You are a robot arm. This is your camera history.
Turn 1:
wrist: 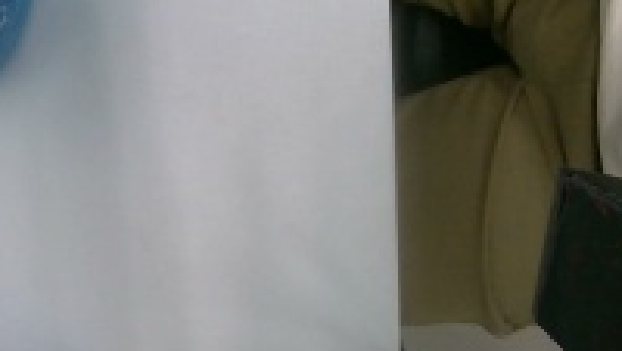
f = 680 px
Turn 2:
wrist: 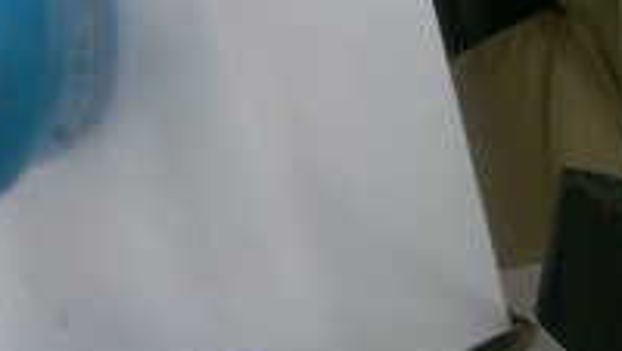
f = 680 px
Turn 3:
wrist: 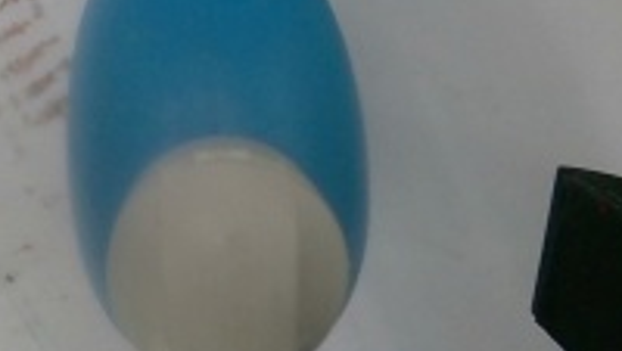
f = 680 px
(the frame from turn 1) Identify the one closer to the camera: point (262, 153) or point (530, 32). Point (262, 153), by the look of it.
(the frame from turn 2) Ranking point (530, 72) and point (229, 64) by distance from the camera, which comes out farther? Point (530, 72) is further.
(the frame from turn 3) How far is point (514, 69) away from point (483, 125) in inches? They're about 1.0 inches apart.
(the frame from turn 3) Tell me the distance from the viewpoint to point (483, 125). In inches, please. Looks like 11.6 inches.
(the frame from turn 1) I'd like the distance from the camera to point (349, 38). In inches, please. 11.8 inches from the camera.
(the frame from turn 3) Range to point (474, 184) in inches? It's roughly 11.9 inches from the lens.
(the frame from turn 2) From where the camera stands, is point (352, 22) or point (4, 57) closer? That's point (4, 57).
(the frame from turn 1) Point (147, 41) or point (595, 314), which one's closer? point (595, 314)
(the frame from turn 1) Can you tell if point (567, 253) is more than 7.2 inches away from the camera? no
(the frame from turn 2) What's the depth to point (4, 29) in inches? 5.7 inches.
